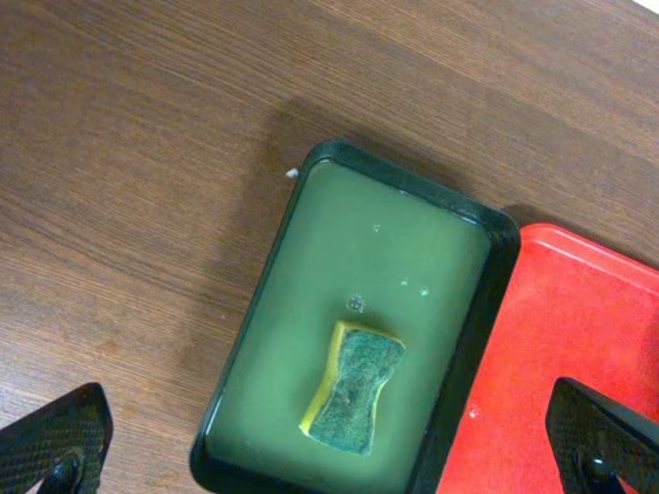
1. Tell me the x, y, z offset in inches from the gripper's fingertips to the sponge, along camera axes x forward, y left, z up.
(9.8, -1.0, -1.9)
